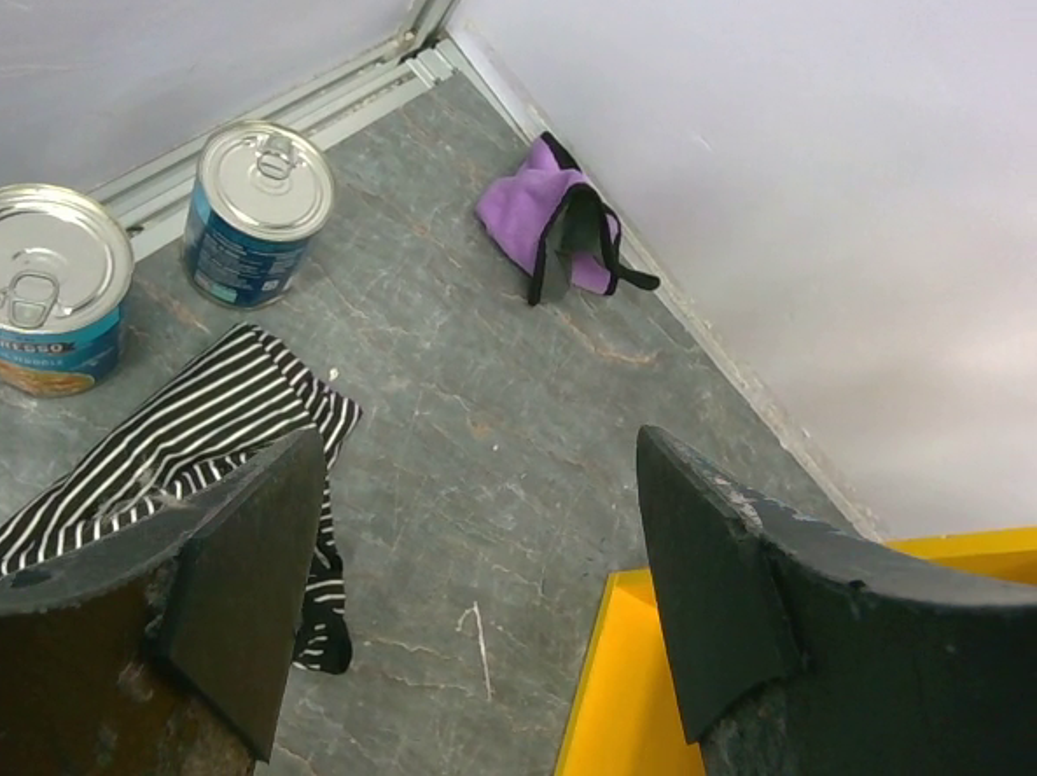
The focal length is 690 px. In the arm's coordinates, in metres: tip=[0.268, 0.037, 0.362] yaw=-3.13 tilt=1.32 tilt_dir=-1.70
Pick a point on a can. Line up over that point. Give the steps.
Can: at (35, 264)
Where the gripper would land: (211, 578)
Error right in the picture ≈ -0.122 m
Error up in the picture ≈ 0.138 m
Picture right, in the arm's axes = (cos(yaw), sin(yaw)) = (cos(-3.13), sin(-3.13)) = (-1.000, -0.012)
Picture up, in the arm's axes = (-sin(yaw), cos(yaw)) = (0.012, -1.000)
Move = error right * picture right + error up * picture up = -0.122 * (-1.000, -0.012) + 0.138 * (0.012, -1.000) = (0.124, -0.137) m
Target = tip + move = (0.268, 0.037) + (0.124, -0.137) = (0.392, -0.100) m
Distance to move = sqrt(0.124^2 + (-0.137)^2) = 0.185 m
Lined up already (within 0.02 m)? 0.185 >= 0.02, so no
